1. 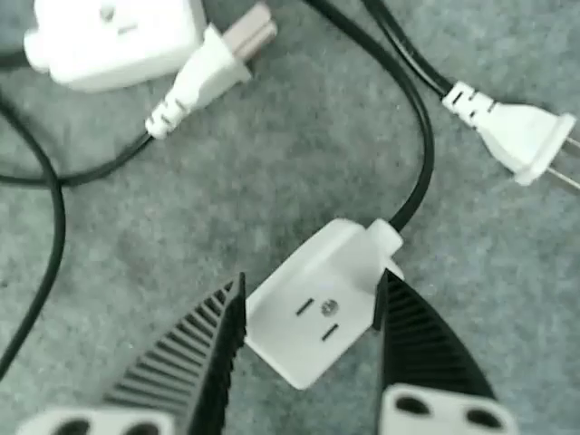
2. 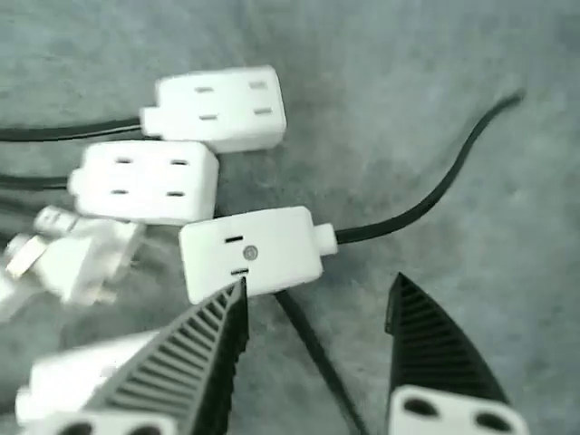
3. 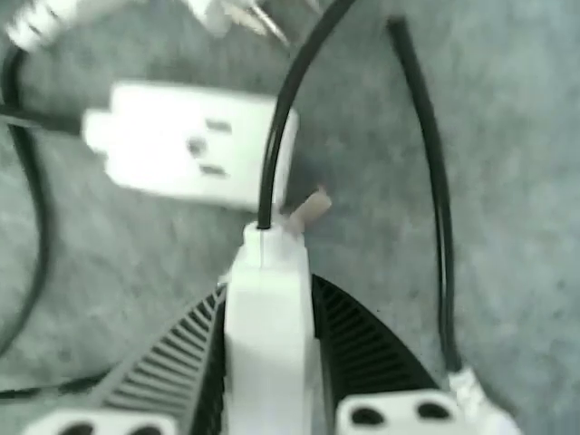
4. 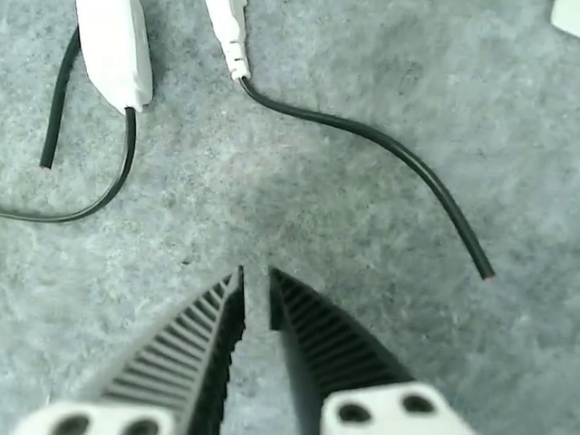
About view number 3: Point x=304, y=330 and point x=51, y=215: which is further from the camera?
It would be point x=51, y=215.
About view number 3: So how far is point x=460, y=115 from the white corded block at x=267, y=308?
Around 9.1 centimeters, point to point.
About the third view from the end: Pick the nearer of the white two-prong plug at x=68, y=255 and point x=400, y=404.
Point x=400, y=404 is in front.
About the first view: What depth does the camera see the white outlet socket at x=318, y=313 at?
The depth is 12.0 centimeters.
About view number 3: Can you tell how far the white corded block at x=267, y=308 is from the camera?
I'd say 10.3 centimeters.
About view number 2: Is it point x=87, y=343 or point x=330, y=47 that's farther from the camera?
I think point x=330, y=47.
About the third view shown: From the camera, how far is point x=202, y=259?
Somewhere near 13.6 centimeters.
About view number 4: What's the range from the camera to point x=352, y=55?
Around 16.6 centimeters.
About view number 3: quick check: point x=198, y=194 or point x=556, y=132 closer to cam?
Should be point x=198, y=194.
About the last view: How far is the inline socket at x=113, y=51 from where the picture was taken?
That's 16.3 centimeters.
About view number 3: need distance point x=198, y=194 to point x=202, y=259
Just about 3.1 centimeters.
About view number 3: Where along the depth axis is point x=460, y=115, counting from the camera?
13.7 centimeters, roughly.
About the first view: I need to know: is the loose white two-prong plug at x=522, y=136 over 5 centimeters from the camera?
yes
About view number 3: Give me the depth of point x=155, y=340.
It's about 9.4 centimeters away.
